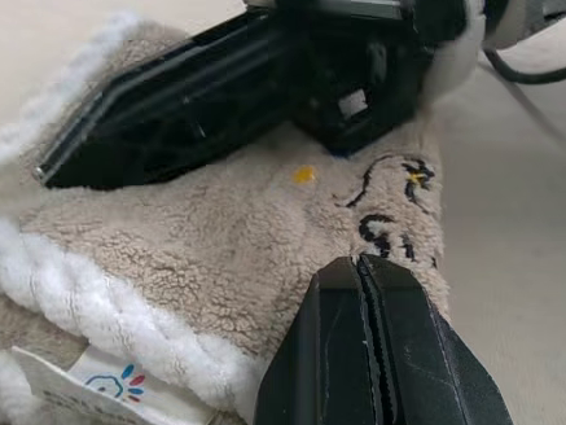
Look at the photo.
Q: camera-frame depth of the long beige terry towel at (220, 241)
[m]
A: The long beige terry towel at (220, 241) sits about 0.104 metres away.
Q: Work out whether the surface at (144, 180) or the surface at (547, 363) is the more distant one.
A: Probably the surface at (144, 180).
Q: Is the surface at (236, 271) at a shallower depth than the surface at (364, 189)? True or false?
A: True
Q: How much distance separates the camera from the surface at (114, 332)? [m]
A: 0.083 metres, roughly.
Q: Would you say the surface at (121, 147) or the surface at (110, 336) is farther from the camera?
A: That's the surface at (121, 147).
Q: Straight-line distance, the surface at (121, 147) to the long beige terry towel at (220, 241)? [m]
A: Around 0.038 metres, point to point.
